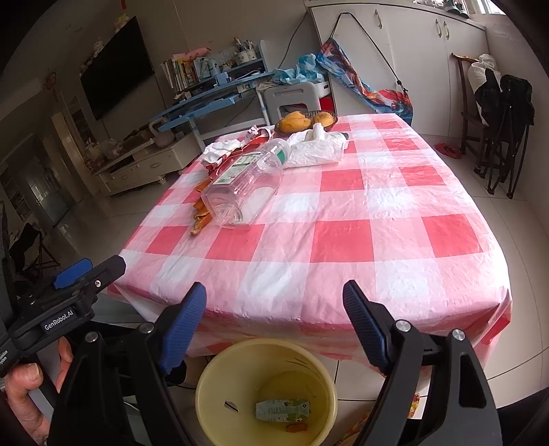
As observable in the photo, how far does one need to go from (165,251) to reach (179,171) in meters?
1.481

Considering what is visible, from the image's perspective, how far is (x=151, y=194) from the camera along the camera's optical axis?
1.583 meters

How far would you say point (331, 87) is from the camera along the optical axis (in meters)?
0.964

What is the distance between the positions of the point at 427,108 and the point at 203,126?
5.384 feet

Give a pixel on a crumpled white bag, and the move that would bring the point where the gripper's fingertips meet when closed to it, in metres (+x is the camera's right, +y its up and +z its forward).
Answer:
(316, 151), offset (0.058, 0.150, 0.154)

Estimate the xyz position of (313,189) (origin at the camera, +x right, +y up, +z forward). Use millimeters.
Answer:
(48, 51, 256)

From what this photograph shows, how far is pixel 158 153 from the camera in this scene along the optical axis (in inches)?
54.86

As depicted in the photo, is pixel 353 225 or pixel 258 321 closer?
pixel 258 321

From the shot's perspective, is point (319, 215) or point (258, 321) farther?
point (319, 215)

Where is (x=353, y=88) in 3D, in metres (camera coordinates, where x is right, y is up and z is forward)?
(0.428, 0.766, 0.890)

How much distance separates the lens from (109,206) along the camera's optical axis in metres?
1.847

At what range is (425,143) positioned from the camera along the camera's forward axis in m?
0.272

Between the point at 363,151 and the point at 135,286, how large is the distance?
0.377m

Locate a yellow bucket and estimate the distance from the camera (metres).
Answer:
(213, 377), 0.276 metres

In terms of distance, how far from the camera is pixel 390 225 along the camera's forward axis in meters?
0.178

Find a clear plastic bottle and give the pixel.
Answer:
(240,191)

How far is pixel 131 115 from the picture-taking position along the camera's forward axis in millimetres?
1551

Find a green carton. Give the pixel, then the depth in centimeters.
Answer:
[282,410], 33.5 centimeters

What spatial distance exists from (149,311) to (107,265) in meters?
0.193

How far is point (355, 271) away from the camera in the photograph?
0.156 meters

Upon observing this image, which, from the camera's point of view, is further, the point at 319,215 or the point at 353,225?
the point at 319,215
